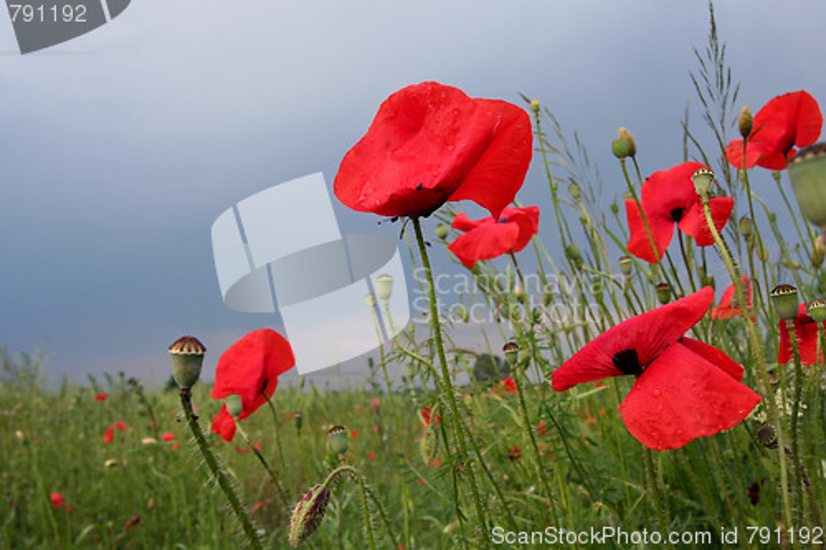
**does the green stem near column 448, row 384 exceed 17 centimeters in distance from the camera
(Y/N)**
Y.

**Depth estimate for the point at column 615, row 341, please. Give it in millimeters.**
I'd say 339 millimeters.

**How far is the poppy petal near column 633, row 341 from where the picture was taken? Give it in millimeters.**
Roughly 343 millimeters.

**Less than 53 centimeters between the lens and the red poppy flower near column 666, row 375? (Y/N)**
Y.

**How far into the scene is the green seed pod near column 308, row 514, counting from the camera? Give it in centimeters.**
Roughly 32.5 centimeters.

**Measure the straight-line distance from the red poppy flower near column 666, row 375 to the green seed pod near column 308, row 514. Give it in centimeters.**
It comes to 13.6 centimeters.

